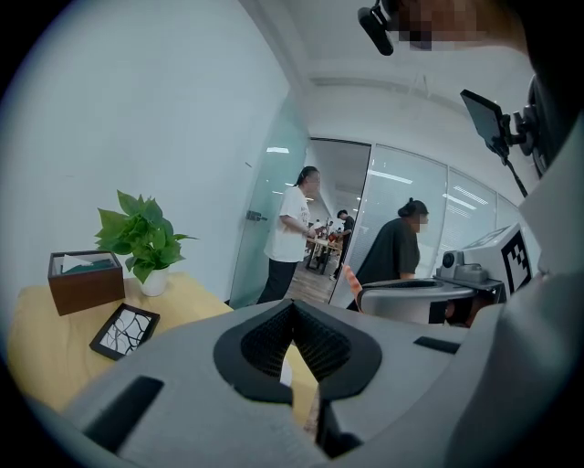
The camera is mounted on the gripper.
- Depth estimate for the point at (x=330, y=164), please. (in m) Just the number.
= 2.206
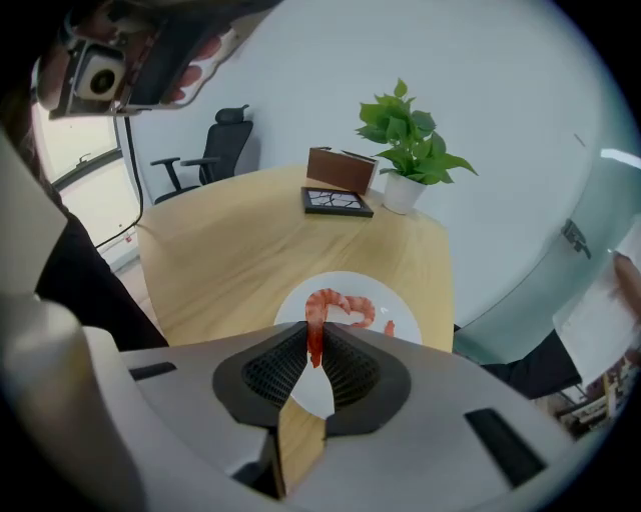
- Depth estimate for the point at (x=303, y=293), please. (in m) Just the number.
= 0.166
